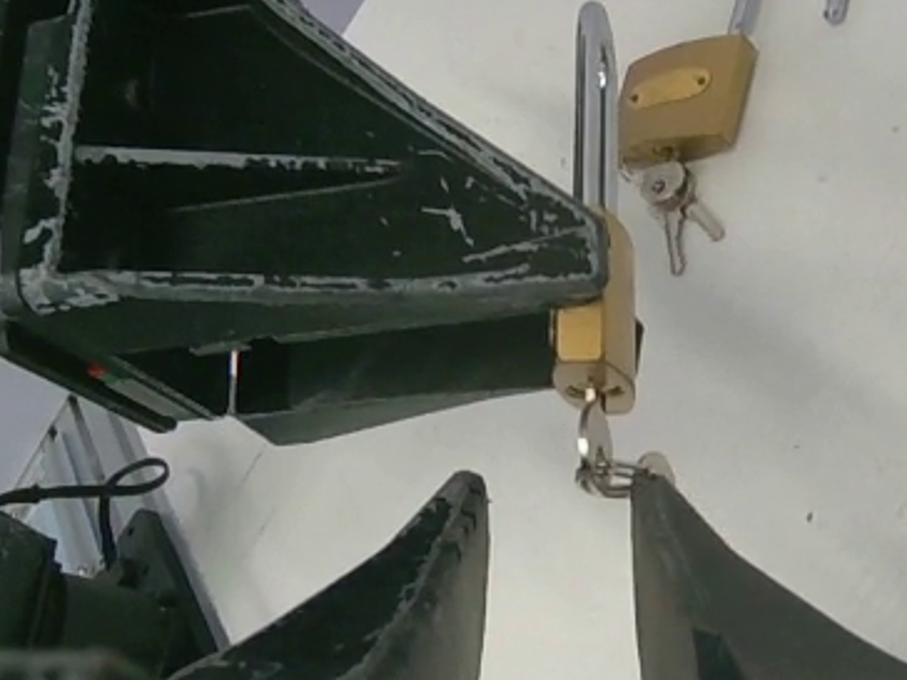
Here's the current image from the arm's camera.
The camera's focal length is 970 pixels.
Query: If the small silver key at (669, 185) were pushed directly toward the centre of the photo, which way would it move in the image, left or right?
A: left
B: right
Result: A
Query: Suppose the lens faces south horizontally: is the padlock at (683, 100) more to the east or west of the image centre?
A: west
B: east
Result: A
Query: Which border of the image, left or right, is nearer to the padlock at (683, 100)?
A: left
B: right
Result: B
